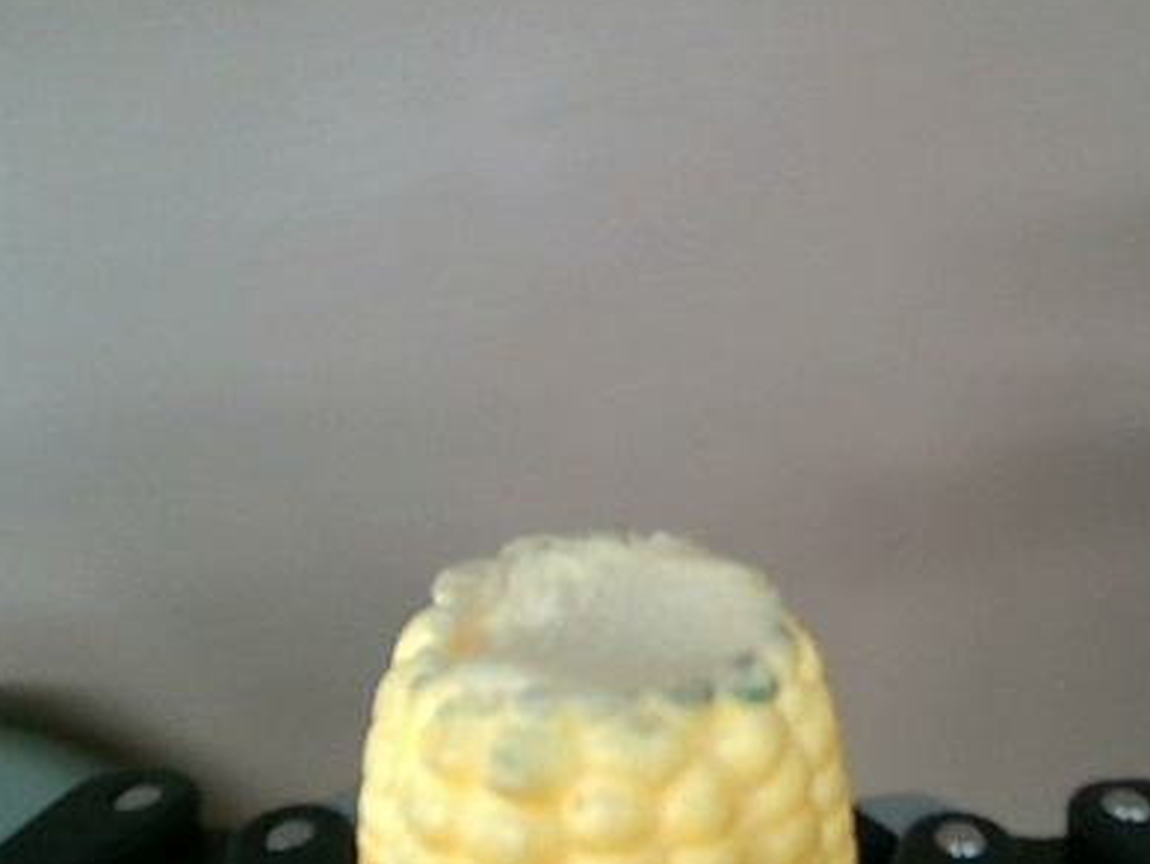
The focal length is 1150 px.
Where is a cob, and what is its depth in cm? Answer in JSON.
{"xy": [604, 803], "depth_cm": 9.5}
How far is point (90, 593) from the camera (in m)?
0.395
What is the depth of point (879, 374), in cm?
33.3
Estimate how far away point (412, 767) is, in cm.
10.2
